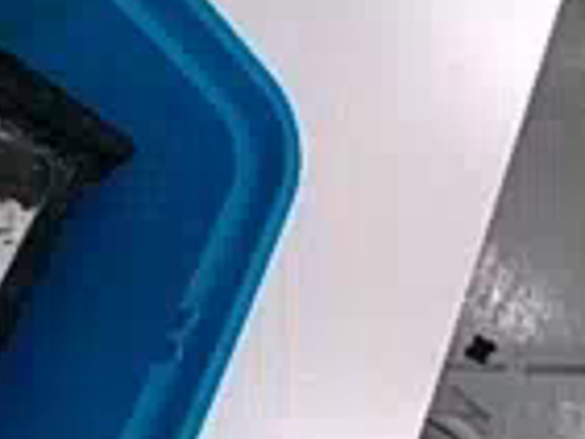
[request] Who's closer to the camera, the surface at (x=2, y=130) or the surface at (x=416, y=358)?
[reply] the surface at (x=2, y=130)
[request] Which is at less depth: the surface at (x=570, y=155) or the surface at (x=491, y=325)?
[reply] the surface at (x=491, y=325)
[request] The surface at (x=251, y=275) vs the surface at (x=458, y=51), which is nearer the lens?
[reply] the surface at (x=251, y=275)
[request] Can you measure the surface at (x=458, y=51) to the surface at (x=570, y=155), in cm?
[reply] 185.5 cm
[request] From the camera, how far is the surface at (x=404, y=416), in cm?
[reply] 39.5 cm
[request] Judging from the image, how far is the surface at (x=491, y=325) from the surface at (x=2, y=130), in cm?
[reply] 176.3 cm
